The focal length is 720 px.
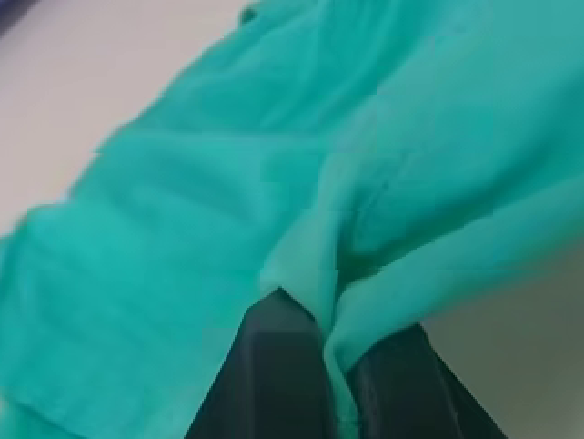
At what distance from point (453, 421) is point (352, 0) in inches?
9.15

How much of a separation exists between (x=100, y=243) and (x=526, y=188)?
181mm

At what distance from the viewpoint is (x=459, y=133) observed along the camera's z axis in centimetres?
9.2

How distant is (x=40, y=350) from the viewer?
232mm

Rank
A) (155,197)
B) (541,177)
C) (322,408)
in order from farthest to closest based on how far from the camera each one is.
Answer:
(155,197), (541,177), (322,408)

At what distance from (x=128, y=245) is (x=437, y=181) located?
0.170 meters

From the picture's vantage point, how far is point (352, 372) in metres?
0.072

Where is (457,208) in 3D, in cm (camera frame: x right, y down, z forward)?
(2.0, -0.1, 8.9)

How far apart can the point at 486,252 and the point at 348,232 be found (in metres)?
0.016

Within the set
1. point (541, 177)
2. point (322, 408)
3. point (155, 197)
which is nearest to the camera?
point (322, 408)

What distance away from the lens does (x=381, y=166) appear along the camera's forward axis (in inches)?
3.53

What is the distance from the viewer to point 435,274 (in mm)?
82

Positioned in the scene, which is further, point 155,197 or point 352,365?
point 155,197

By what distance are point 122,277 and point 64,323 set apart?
25 mm

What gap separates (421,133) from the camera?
93 mm

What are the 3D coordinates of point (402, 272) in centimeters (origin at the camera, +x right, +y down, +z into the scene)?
(1.2, 0.6, 8.2)

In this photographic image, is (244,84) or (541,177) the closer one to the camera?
(541,177)

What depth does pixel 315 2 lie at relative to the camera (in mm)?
291

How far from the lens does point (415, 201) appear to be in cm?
8.8

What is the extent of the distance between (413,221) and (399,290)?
11 mm

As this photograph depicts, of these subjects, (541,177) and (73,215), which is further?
(73,215)

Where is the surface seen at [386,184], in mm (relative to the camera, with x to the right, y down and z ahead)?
(11, -4, 88)

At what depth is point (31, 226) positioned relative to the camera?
0.836ft
